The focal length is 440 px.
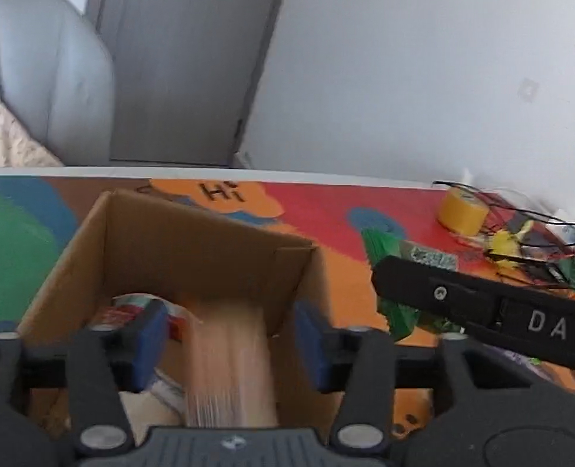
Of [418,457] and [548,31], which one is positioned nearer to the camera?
[418,457]

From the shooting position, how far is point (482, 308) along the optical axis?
12.3 centimetres

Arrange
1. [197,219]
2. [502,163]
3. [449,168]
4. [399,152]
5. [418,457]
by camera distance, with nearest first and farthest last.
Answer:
1. [418,457]
2. [197,219]
3. [502,163]
4. [449,168]
5. [399,152]

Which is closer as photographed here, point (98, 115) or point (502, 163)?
point (98, 115)

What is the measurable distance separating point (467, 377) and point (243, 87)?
213.2 cm

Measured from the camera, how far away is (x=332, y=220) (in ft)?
1.885

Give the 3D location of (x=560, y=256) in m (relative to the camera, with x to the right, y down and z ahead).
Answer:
(0.555, 0.055, 0.761)

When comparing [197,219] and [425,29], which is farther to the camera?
[425,29]

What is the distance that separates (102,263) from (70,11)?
28.86 inches

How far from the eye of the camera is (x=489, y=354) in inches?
3.61

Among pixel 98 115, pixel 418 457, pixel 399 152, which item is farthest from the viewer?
pixel 399 152

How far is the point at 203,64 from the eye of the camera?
1.896m

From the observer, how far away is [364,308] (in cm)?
43.9

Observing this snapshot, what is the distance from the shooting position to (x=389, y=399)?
75 millimetres

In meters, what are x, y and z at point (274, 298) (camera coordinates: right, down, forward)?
(-0.009, 0.049, 0.330)

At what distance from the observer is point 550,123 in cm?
87.7

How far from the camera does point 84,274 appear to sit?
0.258 m

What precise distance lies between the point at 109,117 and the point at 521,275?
0.841 m

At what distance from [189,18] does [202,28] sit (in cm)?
8.3

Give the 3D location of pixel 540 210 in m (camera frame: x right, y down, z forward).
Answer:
(0.596, -0.043, 0.904)

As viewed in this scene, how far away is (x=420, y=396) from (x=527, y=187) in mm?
793

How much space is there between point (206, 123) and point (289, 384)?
1965mm

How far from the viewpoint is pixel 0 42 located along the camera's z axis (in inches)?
25.65
